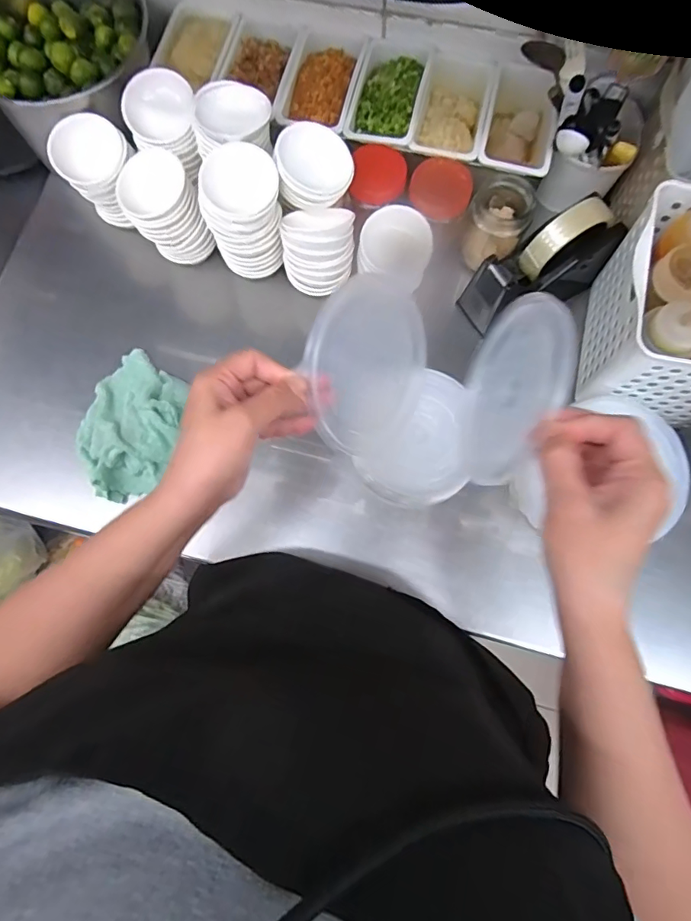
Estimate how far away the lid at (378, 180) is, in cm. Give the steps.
Endpoints: (373, 143), (373, 209)
Real span ≈ 6.8 cm
Span in the image = 209 - 143 = 66 px
Focal length ≈ 480 px
Distance = focal length × real span / span in the image = 480 × 6.8 / 66 = 49.5 cm
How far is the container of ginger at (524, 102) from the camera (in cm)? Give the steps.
Endpoints: (533, 65), (510, 173)
Real span ≈ 12.2 cm
Span in the image = √((533 - 510)² + (173 - 65)²) = 110 px
Distance = focal length × real span / span in the image = 480 × 12.2 / 110 = 53.2 cm
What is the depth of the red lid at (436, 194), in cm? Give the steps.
Endpoints: (440, 157), (440, 223)
Real span ≈ 6.9 cm
Span in the image = 223 - 157 = 66 px
Distance = focal length × real span / span in the image = 480 × 6.9 / 66 = 50.2 cm
